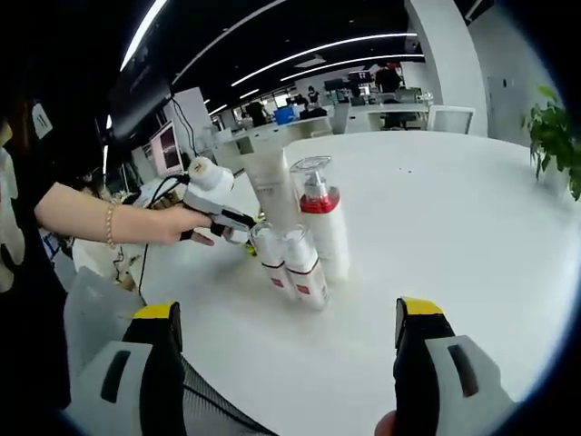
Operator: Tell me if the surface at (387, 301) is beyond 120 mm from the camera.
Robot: Yes
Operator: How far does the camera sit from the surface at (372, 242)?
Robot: About 290 mm
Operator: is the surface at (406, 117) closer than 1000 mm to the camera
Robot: No
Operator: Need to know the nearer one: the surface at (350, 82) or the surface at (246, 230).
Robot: The surface at (246, 230)
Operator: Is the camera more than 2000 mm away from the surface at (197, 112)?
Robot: Yes
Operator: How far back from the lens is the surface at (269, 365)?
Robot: About 174 mm
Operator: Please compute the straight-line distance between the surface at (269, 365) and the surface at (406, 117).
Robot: About 3520 mm
